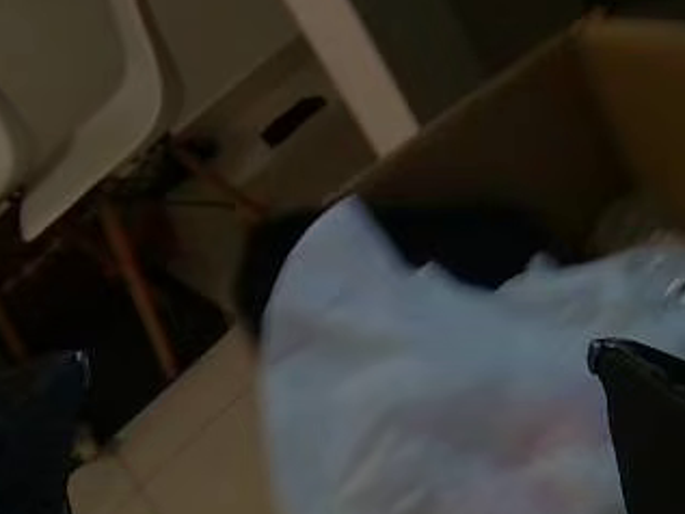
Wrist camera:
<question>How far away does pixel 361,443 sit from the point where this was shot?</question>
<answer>31.7 cm</answer>
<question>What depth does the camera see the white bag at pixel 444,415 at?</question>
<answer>31.8 cm</answer>
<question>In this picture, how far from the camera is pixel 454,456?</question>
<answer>30.8 cm</answer>
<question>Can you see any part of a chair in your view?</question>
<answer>Yes, part of a pale chair is visible at the upper left.</answer>
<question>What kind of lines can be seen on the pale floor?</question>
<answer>Thin, straight tile seams</answer>
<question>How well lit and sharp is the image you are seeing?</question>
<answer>The image is dim and rather blurry.</answer>
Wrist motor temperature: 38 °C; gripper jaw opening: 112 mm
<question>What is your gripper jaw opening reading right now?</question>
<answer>My gripper jaw opening reads 112 mm.</answer>
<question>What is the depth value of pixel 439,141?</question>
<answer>53.3 cm</answer>
